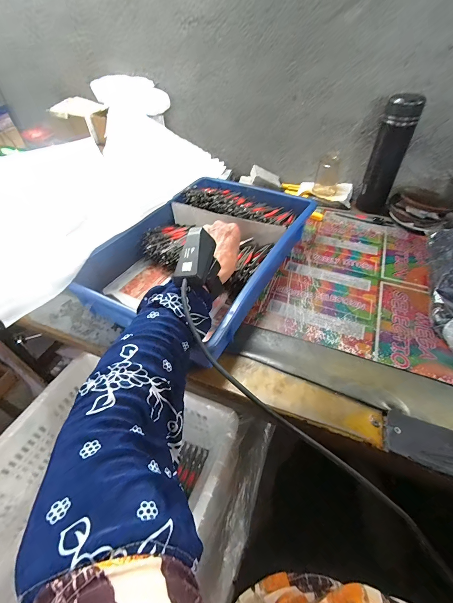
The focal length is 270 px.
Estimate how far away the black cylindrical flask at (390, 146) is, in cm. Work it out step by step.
Opposite edges: (409, 93), (364, 212)
Actual span: about 28.2 cm
Span in the image = sqrt((409 - 364)^2 + (212 - 93)^2) = 127 px
Distance = focal length * actual span / span in the image = 270 * 28.2 / 127 = 60.0 cm
